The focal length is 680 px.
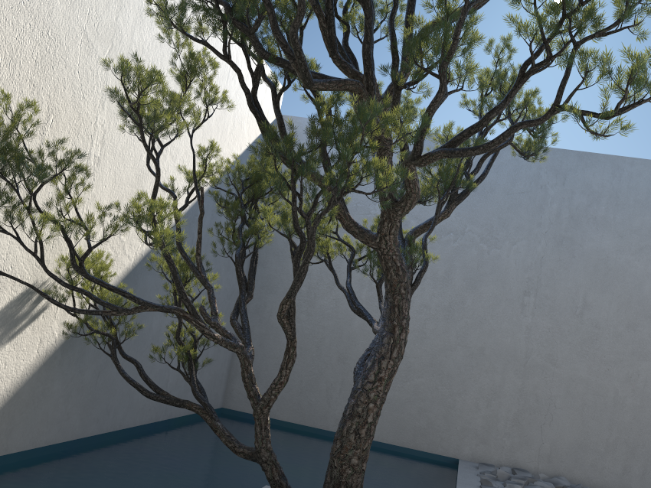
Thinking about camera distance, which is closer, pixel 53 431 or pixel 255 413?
pixel 255 413

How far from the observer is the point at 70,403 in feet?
12.2

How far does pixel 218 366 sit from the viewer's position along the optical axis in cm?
583

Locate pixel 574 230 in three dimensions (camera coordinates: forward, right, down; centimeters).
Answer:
(568, 210, -11)

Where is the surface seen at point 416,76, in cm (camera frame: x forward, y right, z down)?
(242, 32, -59)

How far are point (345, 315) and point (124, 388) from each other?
225 cm

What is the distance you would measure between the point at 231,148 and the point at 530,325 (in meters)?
2.86

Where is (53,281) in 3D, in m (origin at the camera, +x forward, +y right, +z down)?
(3.43, -1.37, 0.19)

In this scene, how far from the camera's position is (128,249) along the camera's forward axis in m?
4.09

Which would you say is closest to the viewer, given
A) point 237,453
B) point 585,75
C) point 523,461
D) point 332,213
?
point 585,75

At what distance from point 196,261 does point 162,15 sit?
45.0 inches

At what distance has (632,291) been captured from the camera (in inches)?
217

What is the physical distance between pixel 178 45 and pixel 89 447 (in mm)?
2303

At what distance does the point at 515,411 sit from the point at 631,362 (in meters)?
1.02

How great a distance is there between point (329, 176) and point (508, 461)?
404 cm

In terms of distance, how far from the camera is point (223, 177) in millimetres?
5335

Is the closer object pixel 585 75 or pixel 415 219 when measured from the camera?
pixel 585 75

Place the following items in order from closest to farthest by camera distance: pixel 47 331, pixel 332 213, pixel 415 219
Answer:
pixel 332 213 → pixel 47 331 → pixel 415 219

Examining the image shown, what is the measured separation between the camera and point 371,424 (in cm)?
283

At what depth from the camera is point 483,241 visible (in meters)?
5.83

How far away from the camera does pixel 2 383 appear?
316cm

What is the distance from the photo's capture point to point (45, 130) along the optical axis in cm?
322

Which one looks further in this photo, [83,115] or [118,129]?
[118,129]
